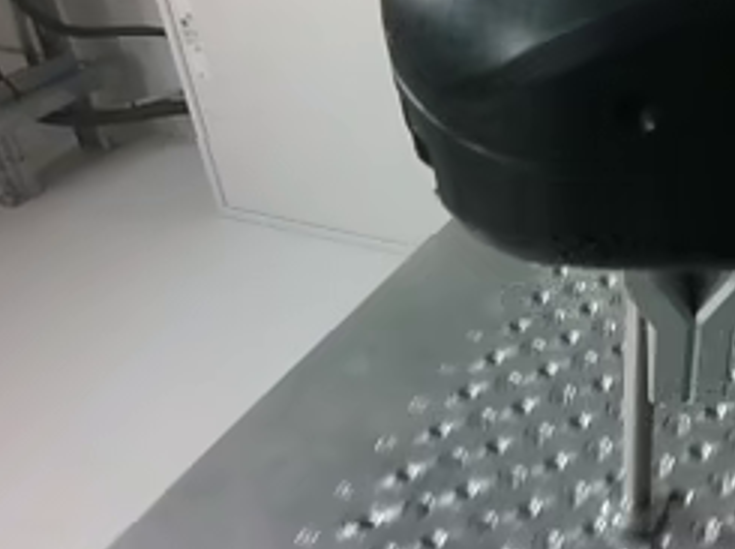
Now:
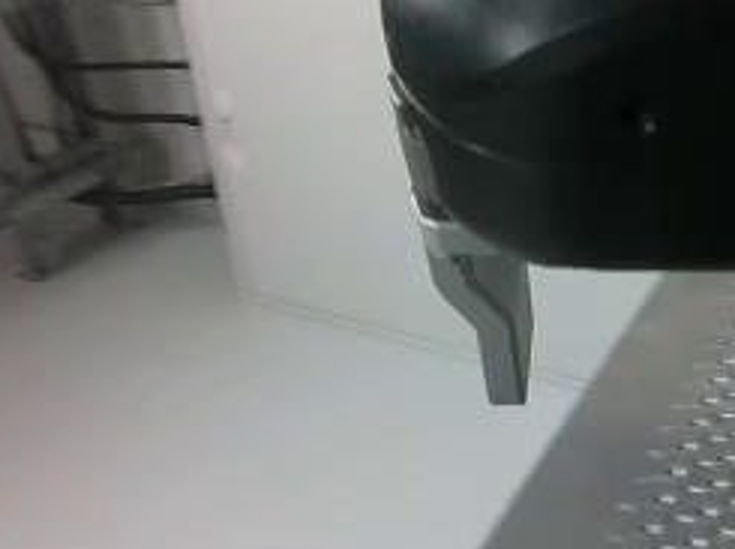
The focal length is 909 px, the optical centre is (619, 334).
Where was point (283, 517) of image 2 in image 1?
hidden
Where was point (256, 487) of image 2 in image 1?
[236, 398]
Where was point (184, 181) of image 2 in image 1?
[159, 97]
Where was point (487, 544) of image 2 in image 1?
[330, 345]
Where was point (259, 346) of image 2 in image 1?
[239, 261]
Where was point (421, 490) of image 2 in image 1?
hidden
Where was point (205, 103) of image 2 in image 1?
[165, 7]
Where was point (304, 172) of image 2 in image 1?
[269, 72]
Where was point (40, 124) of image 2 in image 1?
[4, 43]
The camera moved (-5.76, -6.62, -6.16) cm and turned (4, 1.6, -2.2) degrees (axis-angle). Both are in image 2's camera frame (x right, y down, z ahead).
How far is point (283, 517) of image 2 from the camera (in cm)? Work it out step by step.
Match in image 1: hidden, so can't triangulate
Depth ≈ 134.6 cm
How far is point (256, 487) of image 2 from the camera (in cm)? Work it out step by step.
Match in image 1: (236, 398)
Lens distortion: small
Without the rotation = (236, 398) rotated by (-4, -1.6, 2.2) degrees = (200, 448)
Disparity in x = 200 − 256 = -56 px
Pixels from centre = 200 − 619 = -419 px
Depth = (focal length × move right − pixels from centre × move ahead) ÷ disparity = (909 × (-5.76) − (-419) × (-6.16)) ÷ (-56) = (-5235.84 − 2581.04) ÷ (-56) = -7816.88 ÷ (-56) = 139.6 cm
